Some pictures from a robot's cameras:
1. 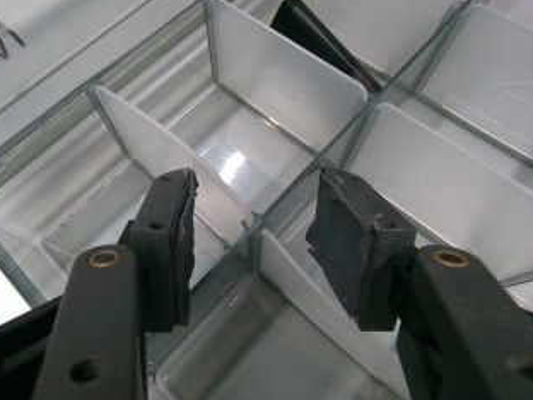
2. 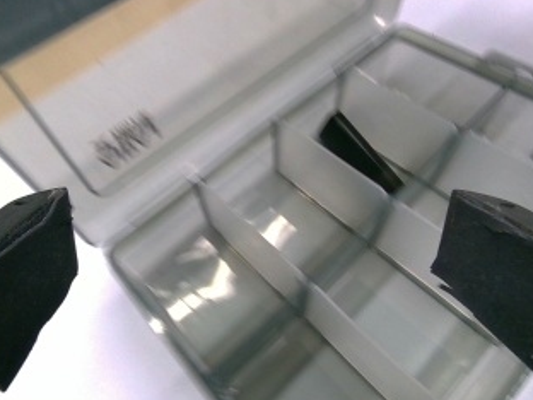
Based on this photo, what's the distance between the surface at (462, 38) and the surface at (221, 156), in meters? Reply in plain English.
As the crow flies, the surface at (462, 38) to the surface at (221, 156) is 0.208 m.
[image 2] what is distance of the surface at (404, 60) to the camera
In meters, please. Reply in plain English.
From the lens, the surface at (404, 60) is about 0.220 m away.
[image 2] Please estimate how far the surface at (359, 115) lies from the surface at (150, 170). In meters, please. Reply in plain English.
Taking depth into account, the surface at (359, 115) and the surface at (150, 170) are 0.116 m apart.
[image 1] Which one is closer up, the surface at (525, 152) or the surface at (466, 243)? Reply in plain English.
When the surface at (525, 152) and the surface at (466, 243) are compared by distance to the camera, the closer is the surface at (466, 243).
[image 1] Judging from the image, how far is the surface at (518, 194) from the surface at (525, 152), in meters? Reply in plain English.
The distance from the surface at (518, 194) to the surface at (525, 152) is 0.063 m.
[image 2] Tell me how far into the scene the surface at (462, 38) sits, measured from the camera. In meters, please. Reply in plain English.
The surface at (462, 38) lies at roughly 0.268 m from the camera.
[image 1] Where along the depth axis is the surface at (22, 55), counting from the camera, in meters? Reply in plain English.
From where the picture was taken, the surface at (22, 55) is about 0.162 m away.
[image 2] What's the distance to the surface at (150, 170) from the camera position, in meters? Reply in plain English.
The distance between the lens and the surface at (150, 170) is 0.153 m.
